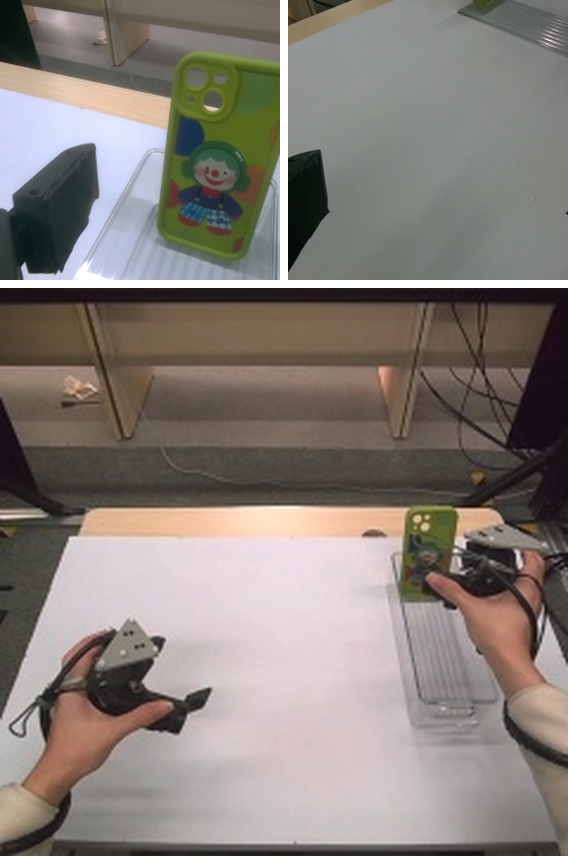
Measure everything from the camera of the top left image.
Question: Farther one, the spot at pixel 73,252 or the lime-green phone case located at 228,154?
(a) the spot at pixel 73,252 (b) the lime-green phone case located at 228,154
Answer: (a)

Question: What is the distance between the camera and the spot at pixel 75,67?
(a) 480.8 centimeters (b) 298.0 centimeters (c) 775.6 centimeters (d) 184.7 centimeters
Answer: (d)

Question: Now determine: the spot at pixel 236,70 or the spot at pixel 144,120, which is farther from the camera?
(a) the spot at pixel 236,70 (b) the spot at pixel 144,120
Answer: (b)

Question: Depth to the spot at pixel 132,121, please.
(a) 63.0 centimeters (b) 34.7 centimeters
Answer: (b)

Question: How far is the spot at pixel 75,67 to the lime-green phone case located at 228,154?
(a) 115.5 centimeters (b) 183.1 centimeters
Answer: (b)

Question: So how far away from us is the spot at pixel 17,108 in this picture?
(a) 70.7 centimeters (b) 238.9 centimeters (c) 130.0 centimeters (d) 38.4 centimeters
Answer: (d)

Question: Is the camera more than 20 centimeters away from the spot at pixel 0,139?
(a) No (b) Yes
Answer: (b)

